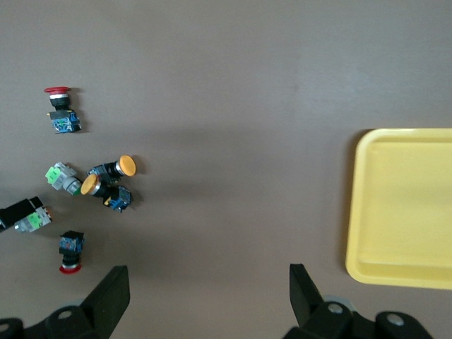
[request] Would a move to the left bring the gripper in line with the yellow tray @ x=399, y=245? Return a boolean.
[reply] false
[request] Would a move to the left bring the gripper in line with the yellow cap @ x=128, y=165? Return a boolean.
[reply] true
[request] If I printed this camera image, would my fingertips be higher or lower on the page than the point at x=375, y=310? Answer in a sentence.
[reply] In the camera image, the fingertips appear higher than the point at x=375, y=310.
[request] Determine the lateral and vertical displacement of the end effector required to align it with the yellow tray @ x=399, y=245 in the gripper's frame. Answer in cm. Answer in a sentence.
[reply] The alignment correction needed for the yellow tray @ x=399, y=245 in the gripper's frame is 31.2 centimeters right and 10.5 centimeters down.
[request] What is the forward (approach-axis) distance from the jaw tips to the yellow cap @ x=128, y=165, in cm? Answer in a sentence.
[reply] The forward distance from the fingertips along the approach axis to the yellow cap @ x=128, y=165 is 32.2 centimeters.
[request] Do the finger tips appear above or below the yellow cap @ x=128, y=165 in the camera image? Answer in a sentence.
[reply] In the camera image, the finger tips are below the yellow cap @ x=128, y=165.
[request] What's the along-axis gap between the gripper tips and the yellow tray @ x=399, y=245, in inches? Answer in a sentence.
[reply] Ignoring sideways offset, the yellow tray @ x=399, y=245 is ahead of the fingertips along the approach axis by 11.6 inches.
